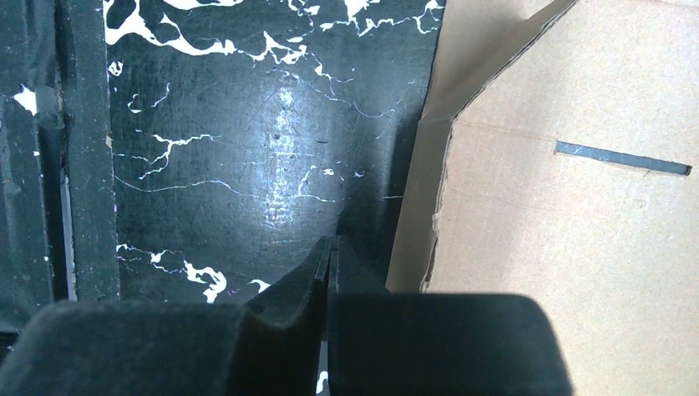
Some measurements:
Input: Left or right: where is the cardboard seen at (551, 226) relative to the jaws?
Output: right
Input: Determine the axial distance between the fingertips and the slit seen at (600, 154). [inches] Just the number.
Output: 1.2
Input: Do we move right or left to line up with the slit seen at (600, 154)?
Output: right
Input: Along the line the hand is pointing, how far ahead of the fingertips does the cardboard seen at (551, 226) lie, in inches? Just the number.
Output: 0.5
